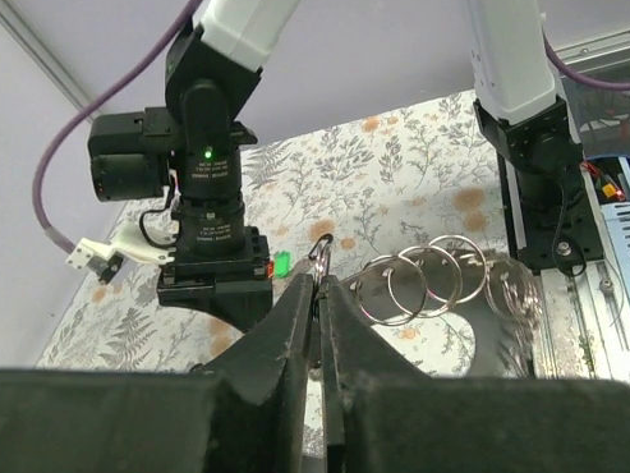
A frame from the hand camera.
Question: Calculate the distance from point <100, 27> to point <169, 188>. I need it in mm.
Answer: 570 millimeters

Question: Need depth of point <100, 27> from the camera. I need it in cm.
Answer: 83.7 centimeters

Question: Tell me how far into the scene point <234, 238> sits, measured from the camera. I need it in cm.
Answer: 44.1 centimeters

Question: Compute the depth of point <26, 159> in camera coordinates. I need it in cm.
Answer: 83.8 centimeters

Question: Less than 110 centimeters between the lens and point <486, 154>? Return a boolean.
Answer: true

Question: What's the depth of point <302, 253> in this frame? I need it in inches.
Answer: 26.7 inches

